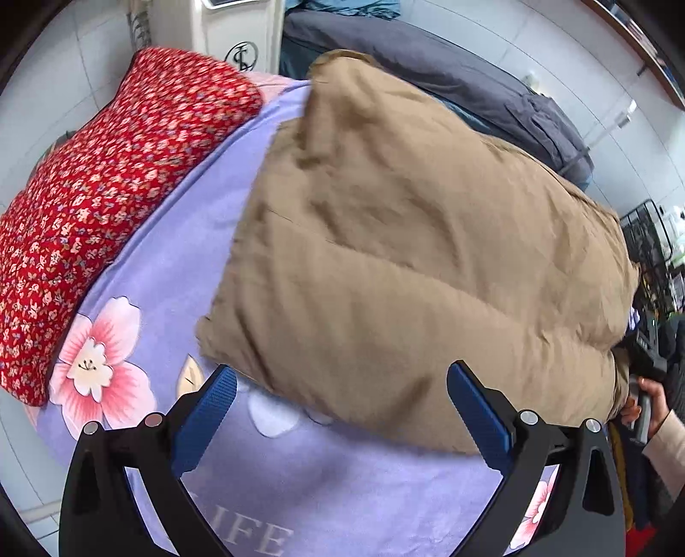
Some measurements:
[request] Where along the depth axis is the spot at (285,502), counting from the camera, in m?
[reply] 0.165 metres
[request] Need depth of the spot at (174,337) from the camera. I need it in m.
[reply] 0.196 metres
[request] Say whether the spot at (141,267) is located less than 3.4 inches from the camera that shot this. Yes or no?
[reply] no
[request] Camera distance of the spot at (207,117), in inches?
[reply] 8.8 inches
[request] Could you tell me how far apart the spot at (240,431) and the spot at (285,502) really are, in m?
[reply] 0.076 metres
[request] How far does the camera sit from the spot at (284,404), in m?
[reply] 0.200 metres
